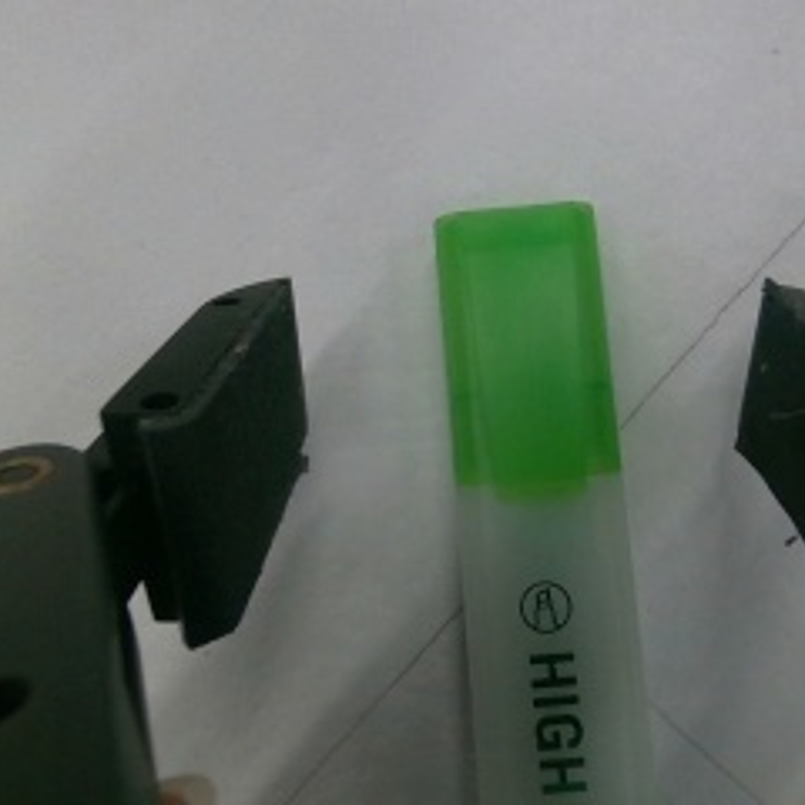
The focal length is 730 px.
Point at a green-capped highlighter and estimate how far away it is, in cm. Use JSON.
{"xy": [548, 578], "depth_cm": 9.9}
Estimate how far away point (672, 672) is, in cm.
11.1
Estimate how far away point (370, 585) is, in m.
0.11
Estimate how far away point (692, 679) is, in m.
0.11
